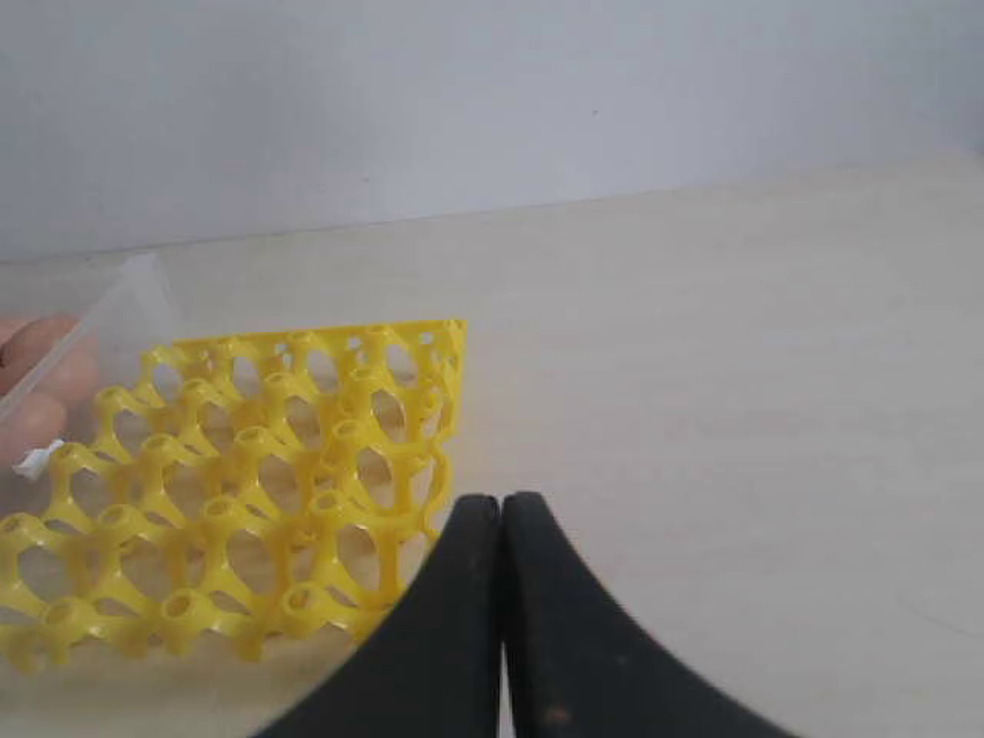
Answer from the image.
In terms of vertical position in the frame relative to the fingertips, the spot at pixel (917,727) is further down.
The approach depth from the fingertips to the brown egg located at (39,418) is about 0.275 m.
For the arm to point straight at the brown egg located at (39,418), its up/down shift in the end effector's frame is 0.111 m down.
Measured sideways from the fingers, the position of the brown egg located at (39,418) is 0.242 m to the left.
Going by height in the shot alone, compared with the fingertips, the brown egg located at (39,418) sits higher.
